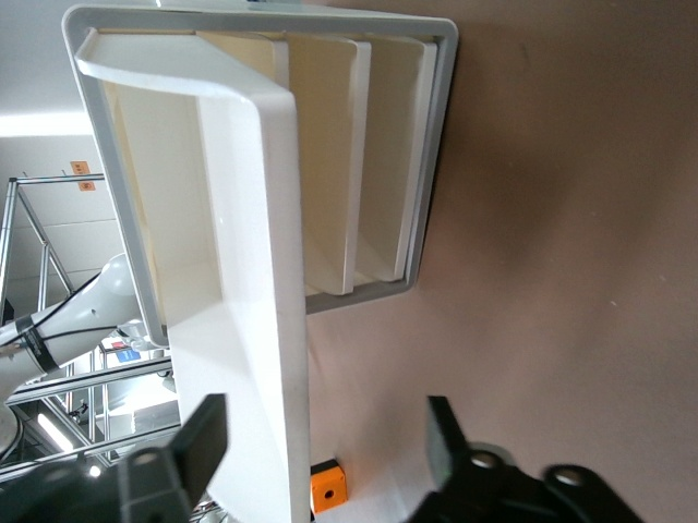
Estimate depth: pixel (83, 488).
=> About 0.101 meters.
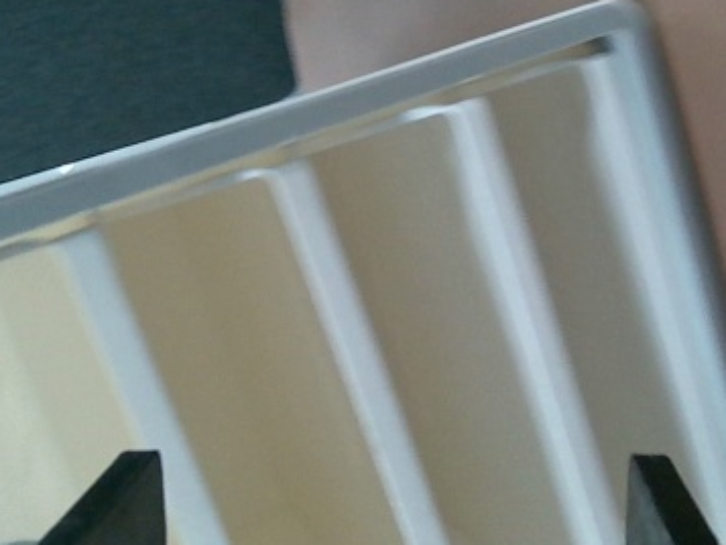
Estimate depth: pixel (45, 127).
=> About 0.658 meters.
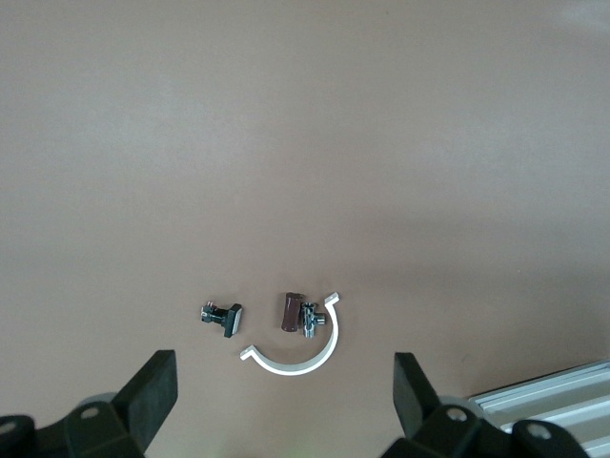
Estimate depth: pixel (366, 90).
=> About 0.588 meters.
